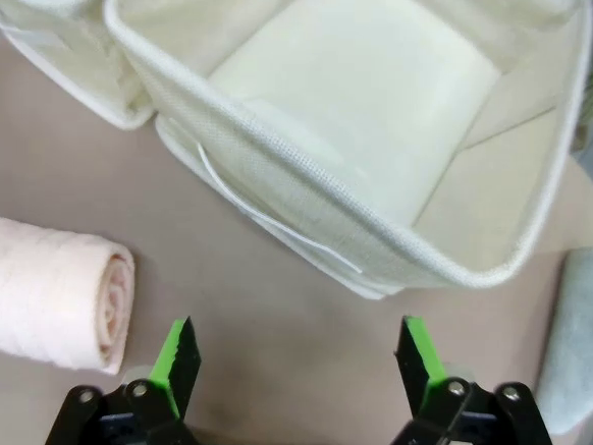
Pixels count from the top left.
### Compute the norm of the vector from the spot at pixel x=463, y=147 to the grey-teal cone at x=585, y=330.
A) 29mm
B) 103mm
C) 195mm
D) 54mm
C

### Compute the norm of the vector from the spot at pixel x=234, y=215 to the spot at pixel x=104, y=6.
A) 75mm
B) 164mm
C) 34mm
B

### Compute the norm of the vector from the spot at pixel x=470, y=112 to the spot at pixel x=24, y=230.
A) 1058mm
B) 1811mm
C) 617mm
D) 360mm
D

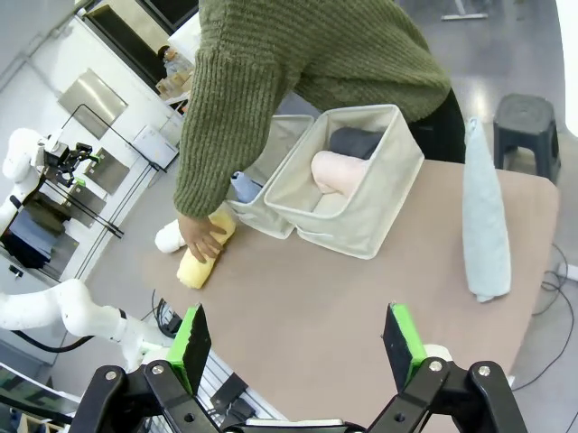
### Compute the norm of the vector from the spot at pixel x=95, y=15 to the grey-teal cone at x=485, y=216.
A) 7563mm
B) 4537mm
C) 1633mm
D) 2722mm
B

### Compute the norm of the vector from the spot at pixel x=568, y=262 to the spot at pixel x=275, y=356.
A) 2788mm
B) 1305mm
B

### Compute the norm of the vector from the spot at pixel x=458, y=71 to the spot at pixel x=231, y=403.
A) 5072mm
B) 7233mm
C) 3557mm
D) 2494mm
D

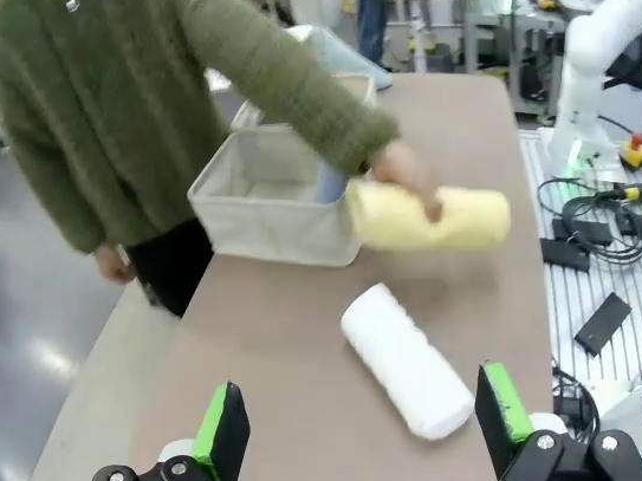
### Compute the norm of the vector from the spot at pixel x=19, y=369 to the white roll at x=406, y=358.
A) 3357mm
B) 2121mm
B

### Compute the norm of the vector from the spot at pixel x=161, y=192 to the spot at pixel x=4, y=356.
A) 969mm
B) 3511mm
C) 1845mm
C

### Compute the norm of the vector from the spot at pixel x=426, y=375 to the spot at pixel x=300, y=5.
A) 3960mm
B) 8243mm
A

